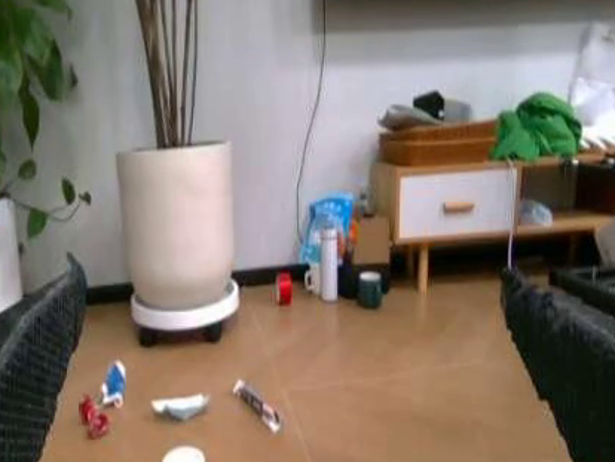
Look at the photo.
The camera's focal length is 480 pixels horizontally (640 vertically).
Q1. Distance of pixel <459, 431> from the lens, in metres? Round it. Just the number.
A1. 1.17

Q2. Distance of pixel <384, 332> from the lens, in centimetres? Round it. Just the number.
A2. 168

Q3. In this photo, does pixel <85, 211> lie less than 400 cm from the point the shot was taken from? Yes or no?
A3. Yes

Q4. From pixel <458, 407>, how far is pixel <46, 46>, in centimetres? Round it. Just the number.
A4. 143

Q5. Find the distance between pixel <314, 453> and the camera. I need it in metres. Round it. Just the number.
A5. 1.08

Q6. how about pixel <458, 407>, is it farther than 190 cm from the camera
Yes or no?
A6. No

